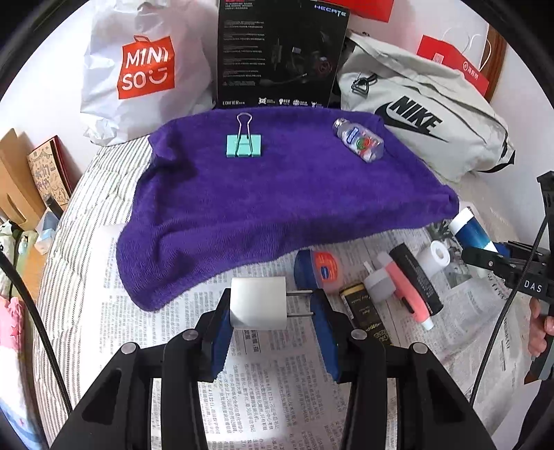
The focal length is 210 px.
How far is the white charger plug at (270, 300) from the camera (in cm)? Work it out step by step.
True size ~ 2.7 cm
Opposite edges: (270, 277), (271, 330)
Apparent size = sqrt((271 - 270)**2 + (330 - 277)**2) = 53 px
Depth = focal length * true size / apparent size = 210 * 2.7 / 53 = 10.7 cm
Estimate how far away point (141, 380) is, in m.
0.051
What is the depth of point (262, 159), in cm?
24.0
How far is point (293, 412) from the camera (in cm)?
10.8
